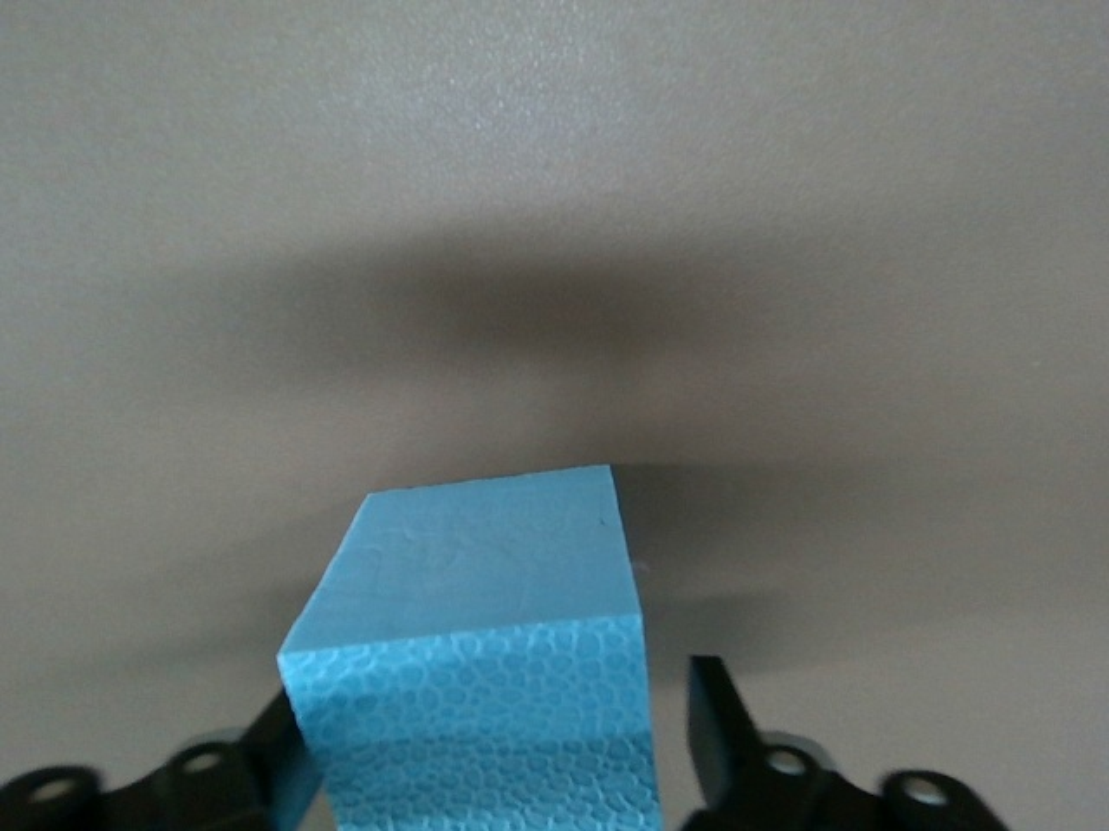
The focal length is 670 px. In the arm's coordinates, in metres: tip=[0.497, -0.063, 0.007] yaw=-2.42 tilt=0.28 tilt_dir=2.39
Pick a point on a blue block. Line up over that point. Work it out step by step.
Blue block: at (463, 662)
Where the gripper would land: (519, 619)
Error right in the picture ≈ -0.005 m
Error up in the picture ≈ 0.039 m (as if seen from straight overhead; perspective puts the point's pixel below the landing spot)
Picture right, in the arm's axes = (cos(yaw), sin(yaw)) = (cos(-2.42), sin(-2.42)) = (-0.751, -0.661)
Picture up, in the arm's axes = (-sin(yaw), cos(yaw)) = (0.661, -0.751)
Move = error right * picture right + error up * picture up = -0.005 * (-0.751, -0.661) + 0.039 * (0.661, -0.751) = (0.030, -0.026) m
New position = tip + move = (0.497, -0.063) + (0.030, -0.026) = (0.527, -0.089) m
Length of the move = sqrt(0.030^2 + (-0.026)^2) = 0.040 m
Lined up to begin with (within 0.02 m)? 0.040 >= 0.02, so no
